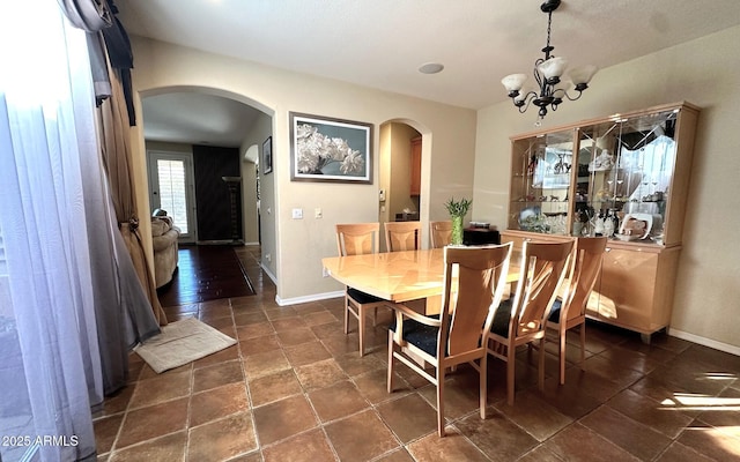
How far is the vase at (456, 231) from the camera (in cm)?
256.1
